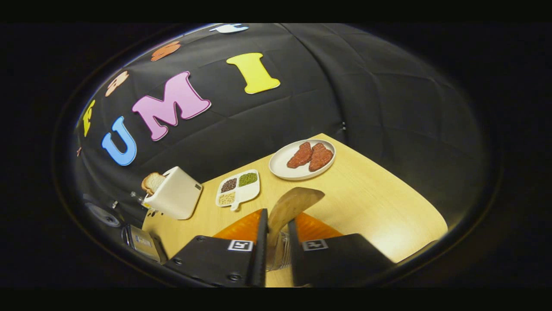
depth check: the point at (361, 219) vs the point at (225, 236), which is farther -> The point at (361, 219)
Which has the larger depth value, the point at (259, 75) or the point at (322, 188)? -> The point at (259, 75)
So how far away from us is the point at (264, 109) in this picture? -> Approx. 0.503 m
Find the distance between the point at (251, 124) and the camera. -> Approx. 0.528 m
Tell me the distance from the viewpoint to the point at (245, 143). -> Approx. 0.574 m
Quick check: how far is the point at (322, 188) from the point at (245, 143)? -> Approx. 0.426 m
